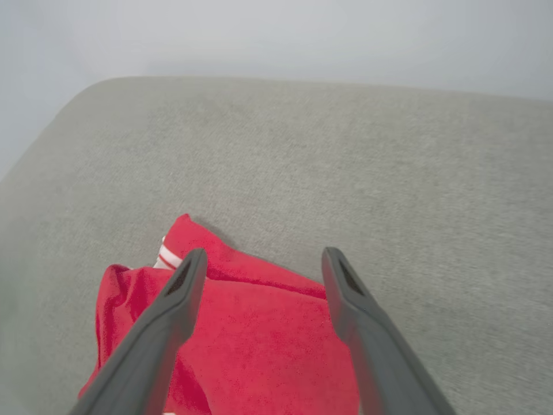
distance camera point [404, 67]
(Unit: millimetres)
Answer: Approximately 461 mm.
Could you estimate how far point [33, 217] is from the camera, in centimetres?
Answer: I'd estimate 38.4 cm.
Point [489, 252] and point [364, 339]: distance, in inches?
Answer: I get 8.3 in.
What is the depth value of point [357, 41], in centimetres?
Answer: Estimated at 45.1 cm.
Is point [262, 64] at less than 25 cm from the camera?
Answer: nope
